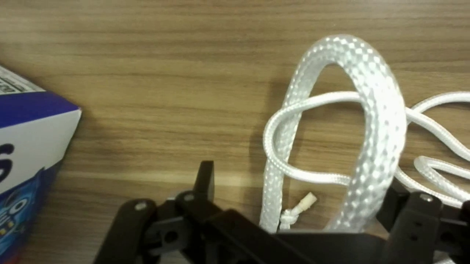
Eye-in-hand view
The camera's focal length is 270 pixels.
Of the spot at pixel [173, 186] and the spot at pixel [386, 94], the spot at pixel [173, 186] is lower.
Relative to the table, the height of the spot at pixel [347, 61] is 5.9 cm.
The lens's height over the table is 18.0 cm.
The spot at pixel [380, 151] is 8.0 cm above the table.
